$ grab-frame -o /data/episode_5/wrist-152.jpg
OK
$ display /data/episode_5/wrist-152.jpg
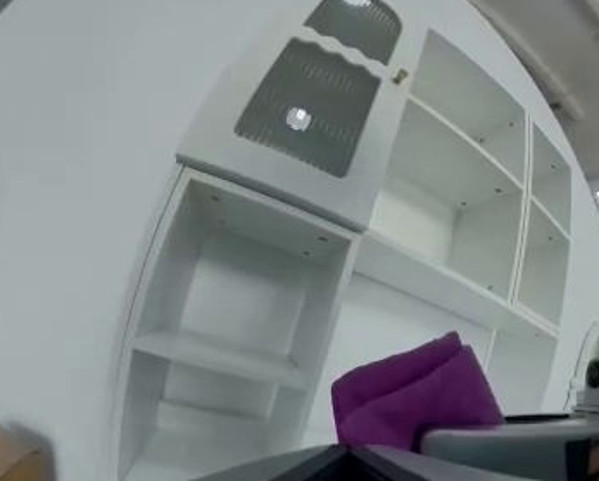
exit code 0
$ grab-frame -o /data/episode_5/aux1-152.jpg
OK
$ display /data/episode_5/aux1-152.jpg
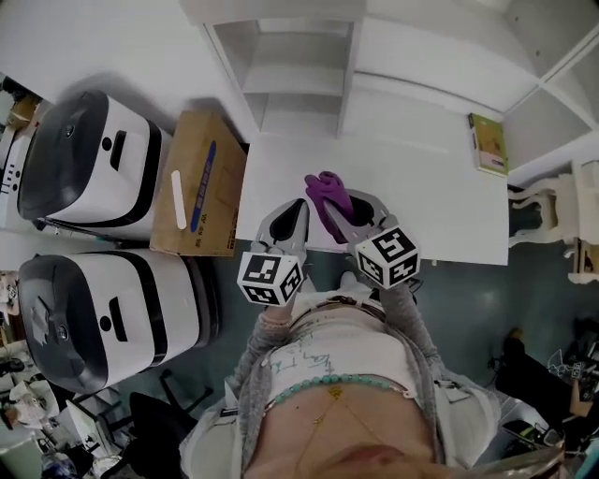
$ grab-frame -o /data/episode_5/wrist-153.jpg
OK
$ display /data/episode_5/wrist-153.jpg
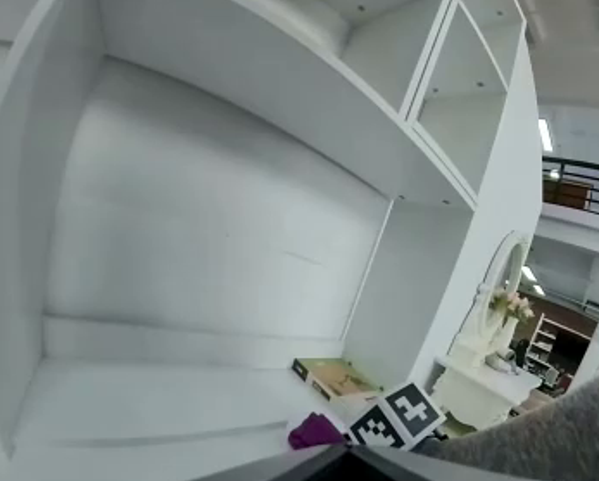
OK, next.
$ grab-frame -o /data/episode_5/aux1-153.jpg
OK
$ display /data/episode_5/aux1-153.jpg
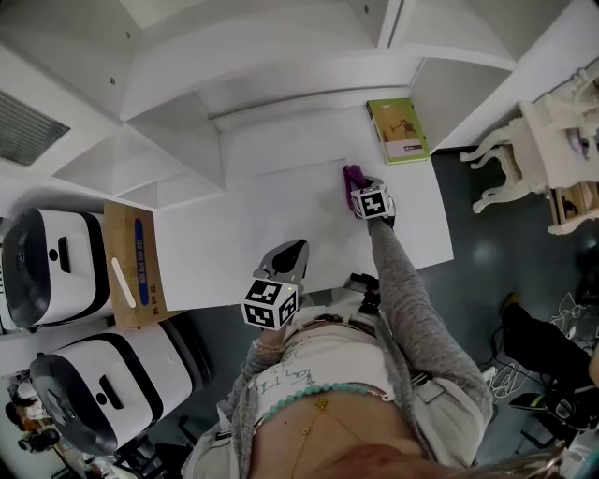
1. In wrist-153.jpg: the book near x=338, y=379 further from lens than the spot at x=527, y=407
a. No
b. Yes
a.
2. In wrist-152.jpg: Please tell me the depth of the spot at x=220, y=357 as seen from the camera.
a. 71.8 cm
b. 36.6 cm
b.
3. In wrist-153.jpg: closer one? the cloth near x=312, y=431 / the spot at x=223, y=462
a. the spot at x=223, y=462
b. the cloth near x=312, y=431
a.
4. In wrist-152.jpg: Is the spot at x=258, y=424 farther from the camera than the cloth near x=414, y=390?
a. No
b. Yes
b.
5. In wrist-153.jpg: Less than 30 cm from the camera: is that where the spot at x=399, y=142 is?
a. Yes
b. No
b.
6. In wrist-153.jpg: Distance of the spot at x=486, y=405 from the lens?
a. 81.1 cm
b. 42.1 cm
a.
